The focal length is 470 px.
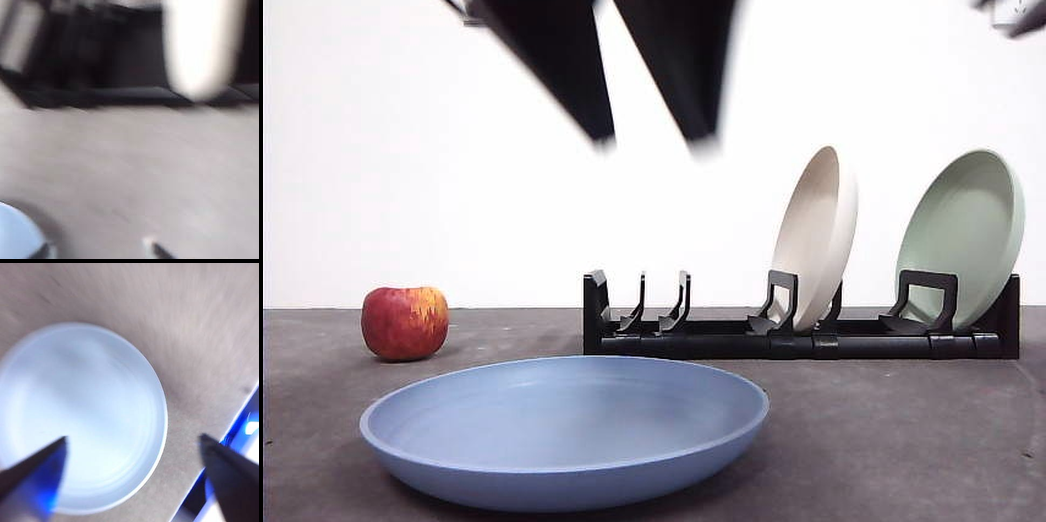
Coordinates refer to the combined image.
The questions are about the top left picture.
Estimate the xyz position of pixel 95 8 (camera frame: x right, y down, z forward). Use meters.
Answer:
(-0.035, -0.124, 0.493)

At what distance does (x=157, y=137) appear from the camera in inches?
16.67

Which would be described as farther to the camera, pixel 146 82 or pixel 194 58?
pixel 146 82

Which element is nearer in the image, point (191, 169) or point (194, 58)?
point (194, 58)

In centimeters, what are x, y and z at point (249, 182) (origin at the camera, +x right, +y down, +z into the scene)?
(9.4, 4.2, 37.2)

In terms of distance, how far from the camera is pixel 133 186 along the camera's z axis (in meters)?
0.41

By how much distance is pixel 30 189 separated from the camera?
44.5cm

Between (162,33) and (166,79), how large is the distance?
0.06m

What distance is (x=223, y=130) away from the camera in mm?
404

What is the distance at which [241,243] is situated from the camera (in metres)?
0.35

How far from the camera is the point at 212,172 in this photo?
387mm

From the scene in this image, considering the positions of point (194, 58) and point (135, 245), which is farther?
point (135, 245)

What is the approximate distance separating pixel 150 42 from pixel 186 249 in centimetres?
21.4

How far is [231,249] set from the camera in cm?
35.0

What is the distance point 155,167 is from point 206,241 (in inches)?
3.21

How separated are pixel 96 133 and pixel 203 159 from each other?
110 millimetres

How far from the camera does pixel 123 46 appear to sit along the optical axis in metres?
0.48
